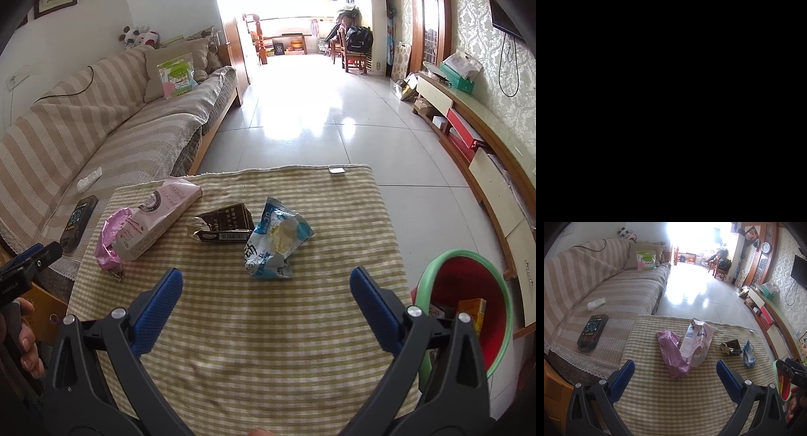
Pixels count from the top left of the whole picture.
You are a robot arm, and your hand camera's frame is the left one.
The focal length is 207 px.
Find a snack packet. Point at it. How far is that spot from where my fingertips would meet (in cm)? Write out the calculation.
Where the fingertips would meet: at (268, 267), depth ≈ 12.9 cm
Snack packet: at (276, 240), depth ≈ 21.9 cm
Ahead = object depth − fingertip depth = 21.9 − 12.9 = 9.0 cm
Right of the fingertips ≈ 1.0 cm
Down from the fingertips ≈ -0.5 cm
Distance = √(ahead² + right² + down²) = √(9.0² + 1.0² + (-0.5)²) = 9.1 cm
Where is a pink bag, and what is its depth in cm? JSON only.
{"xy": [107, 245], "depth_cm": 22.6}
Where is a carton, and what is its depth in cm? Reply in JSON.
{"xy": [157, 219], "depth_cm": 26.4}
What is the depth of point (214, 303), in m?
0.216
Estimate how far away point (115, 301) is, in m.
0.221
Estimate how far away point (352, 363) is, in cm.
15.2
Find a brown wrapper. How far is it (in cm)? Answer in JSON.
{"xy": [224, 223], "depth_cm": 27.0}
